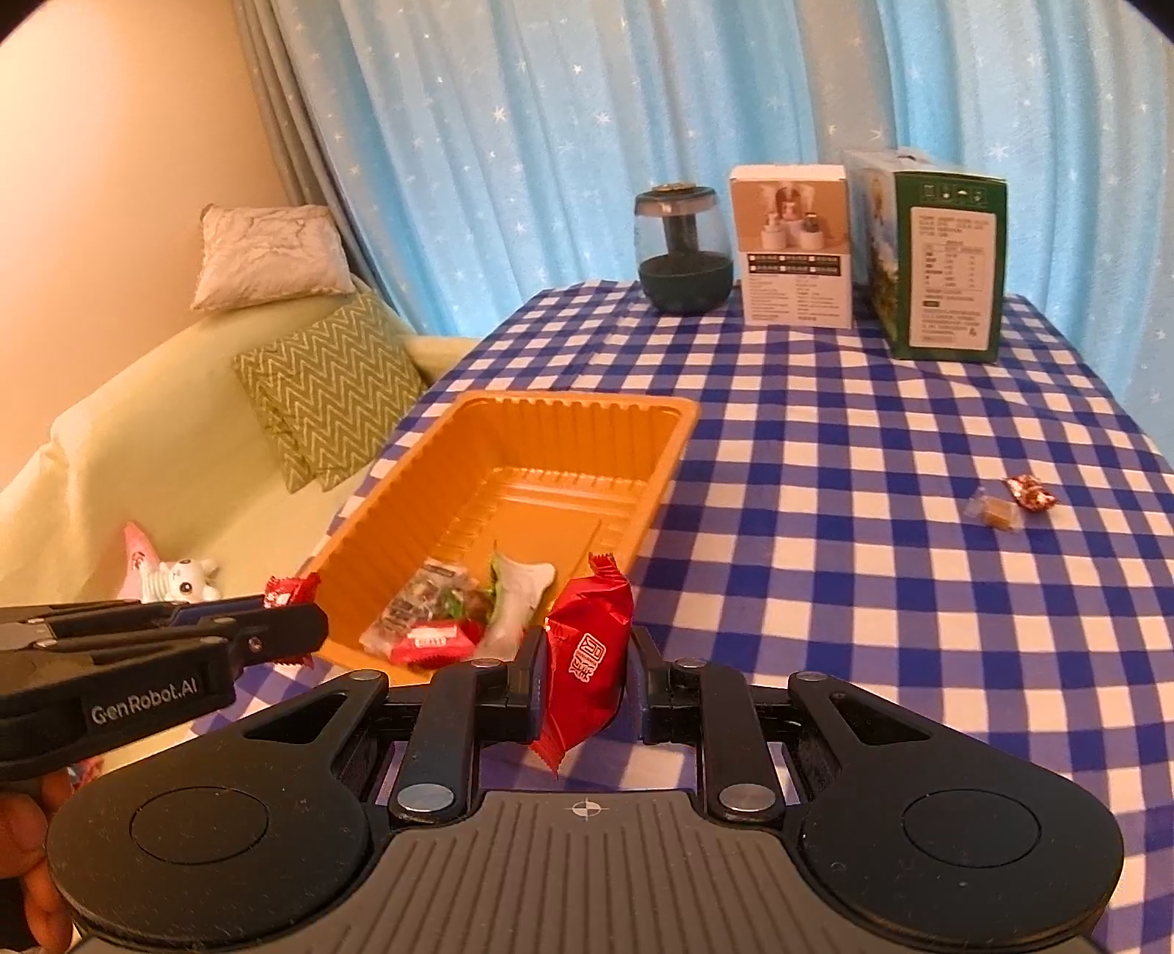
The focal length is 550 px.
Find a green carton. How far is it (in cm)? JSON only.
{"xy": [927, 223], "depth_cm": 39.7}
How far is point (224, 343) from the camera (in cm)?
109.2
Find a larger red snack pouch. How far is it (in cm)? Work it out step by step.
Position in the image: (588, 621)
Endpoints: (573, 746), (596, 554)
Size in pixels = sqrt((596 - 573)^2 + (746 - 554)^2) = 193 px
True size: about 5.1 cm
Distance from the camera = focal length * true size / size in pixels = 550 * 5.1 / 193 = 14.5 cm
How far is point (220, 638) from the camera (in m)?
0.125
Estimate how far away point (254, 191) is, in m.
1.246
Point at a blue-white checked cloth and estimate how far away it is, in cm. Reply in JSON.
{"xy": [808, 538], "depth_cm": 35.8}
